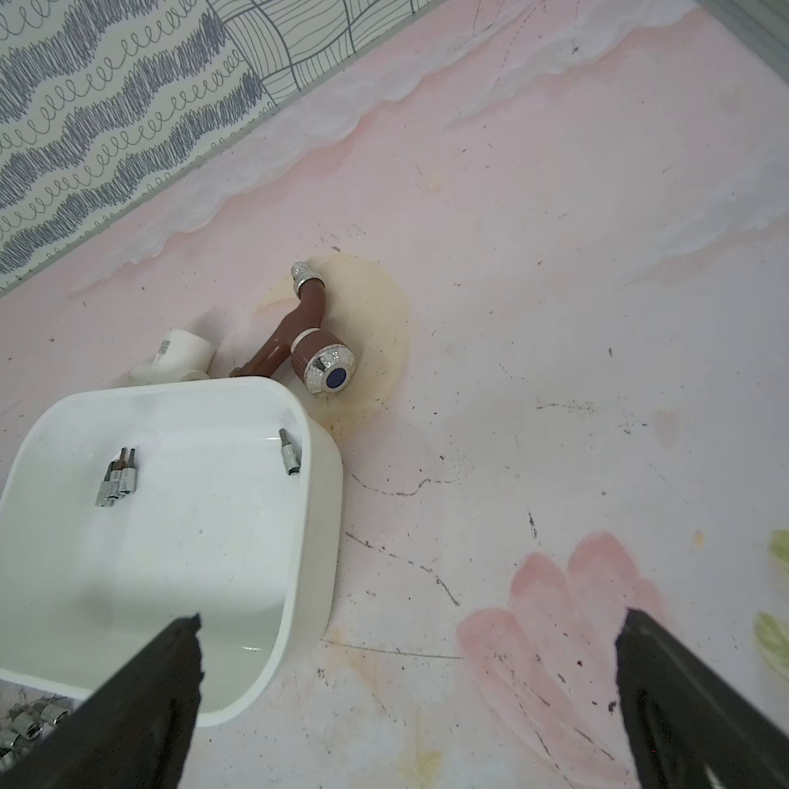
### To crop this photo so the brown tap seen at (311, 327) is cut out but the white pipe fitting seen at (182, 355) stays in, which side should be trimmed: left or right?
Right.

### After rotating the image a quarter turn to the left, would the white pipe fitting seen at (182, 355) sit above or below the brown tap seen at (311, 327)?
Below.

